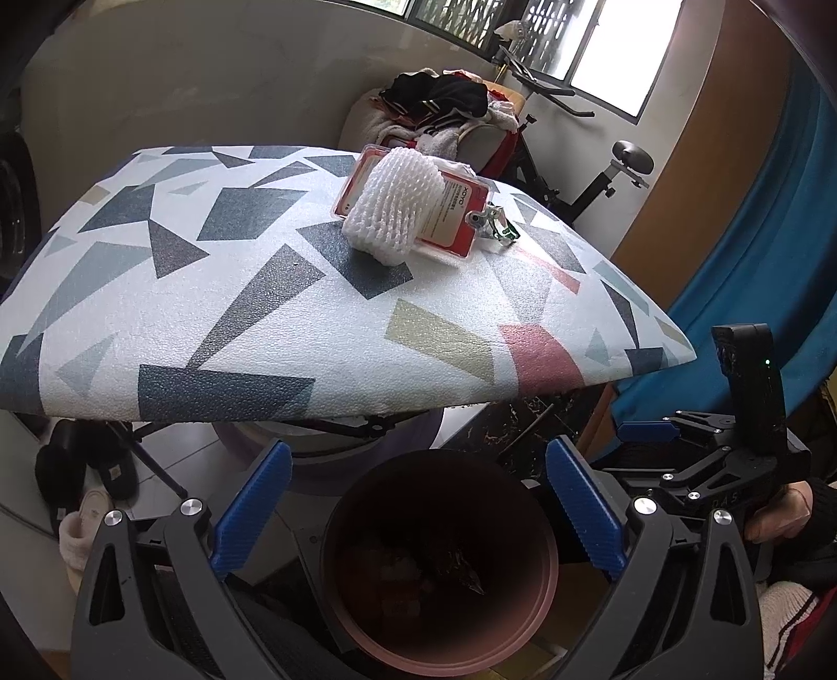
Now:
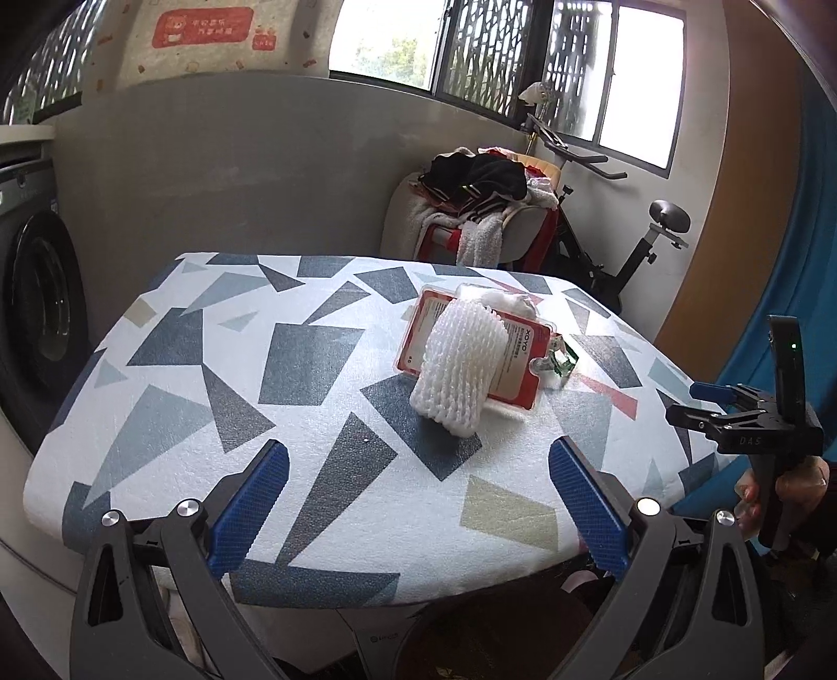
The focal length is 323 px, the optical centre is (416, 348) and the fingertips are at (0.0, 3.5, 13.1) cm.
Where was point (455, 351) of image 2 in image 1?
[389, 184]
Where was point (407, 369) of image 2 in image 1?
[344, 214]
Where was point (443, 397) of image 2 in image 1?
[374, 220]
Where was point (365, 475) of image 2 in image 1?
[290, 290]
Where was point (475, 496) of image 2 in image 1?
[402, 315]
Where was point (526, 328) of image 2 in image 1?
[464, 186]
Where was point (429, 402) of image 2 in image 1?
[359, 224]
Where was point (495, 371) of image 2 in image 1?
[429, 213]
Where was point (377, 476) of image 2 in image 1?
[302, 291]
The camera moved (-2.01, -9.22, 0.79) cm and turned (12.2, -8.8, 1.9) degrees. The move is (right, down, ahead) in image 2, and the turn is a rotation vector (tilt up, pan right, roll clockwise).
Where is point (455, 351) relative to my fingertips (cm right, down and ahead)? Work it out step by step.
Same point in image 1: (389, 184)
Lens distortion: too large to triangulate
Depth by eye: about 28.6 cm
Right of the camera = (x - centre x) * depth / focal length = (455 - 416) * 28.6 / 323 = 3.5 cm
Down from the camera = (y - centre y) * depth / focal length = (351 - 348) * 28.6 / 323 = 0.3 cm
From the fingertips = (right, down, depth) - fingertips = (3.5, 0.3, 28.6) - (0.0, 3.5, 13.1) = (3.5, -3.2, 15.5) cm
Would the fingertips close on that exact spot? no
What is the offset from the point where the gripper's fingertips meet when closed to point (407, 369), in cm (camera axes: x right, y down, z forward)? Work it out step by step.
Same point in image 1: (344, 214)
Lens distortion: too large to triangulate
Depth by eye: about 34.6 cm
Right of the camera = (x - centre x) * depth / focal length = (407 - 416) * 34.6 / 323 = -1.0 cm
Down from the camera = (y - centre y) * depth / focal length = (369 - 348) * 34.6 / 323 = 2.2 cm
From the fingertips = (right, down, depth) - fingertips = (-1.0, 2.2, 34.6) - (0.0, 3.5, 13.1) = (-1.0, -1.3, 21.5) cm
Would the fingertips close on that exact spot? no
